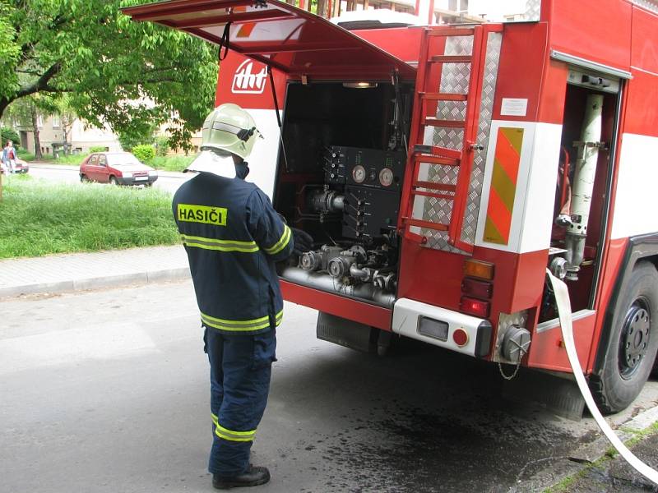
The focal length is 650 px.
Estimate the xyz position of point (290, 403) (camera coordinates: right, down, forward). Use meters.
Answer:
(-0.27, 1.13, 4.66)

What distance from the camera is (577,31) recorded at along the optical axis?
3.48 meters

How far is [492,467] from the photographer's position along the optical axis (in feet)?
12.6

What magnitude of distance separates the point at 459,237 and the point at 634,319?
1.82 meters

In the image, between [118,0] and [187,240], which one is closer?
[187,240]

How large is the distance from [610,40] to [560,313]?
5.27 ft

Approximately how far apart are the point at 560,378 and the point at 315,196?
226 cm

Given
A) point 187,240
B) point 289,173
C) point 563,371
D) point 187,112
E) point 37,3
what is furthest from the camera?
point 187,112

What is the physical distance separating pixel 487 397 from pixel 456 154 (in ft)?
7.45

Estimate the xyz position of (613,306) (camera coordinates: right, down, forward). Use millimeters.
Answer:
(1861, 390, 4246)

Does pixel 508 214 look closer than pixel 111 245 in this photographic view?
Yes

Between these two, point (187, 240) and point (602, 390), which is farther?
point (602, 390)

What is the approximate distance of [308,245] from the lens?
4164 millimetres

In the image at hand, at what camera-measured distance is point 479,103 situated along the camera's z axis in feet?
11.3

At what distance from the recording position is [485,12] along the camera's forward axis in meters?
3.57

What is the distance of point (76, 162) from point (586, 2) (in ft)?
150

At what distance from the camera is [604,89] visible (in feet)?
12.6

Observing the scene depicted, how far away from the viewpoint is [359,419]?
175 inches

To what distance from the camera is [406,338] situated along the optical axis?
5.32 meters

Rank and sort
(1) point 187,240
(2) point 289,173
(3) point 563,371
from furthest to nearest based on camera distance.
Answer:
(2) point 289,173 → (3) point 563,371 → (1) point 187,240

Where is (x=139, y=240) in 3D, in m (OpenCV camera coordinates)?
(-3.11, -0.10, 10.63)

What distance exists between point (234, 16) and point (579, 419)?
3.32m

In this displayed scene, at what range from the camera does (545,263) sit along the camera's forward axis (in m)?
3.66
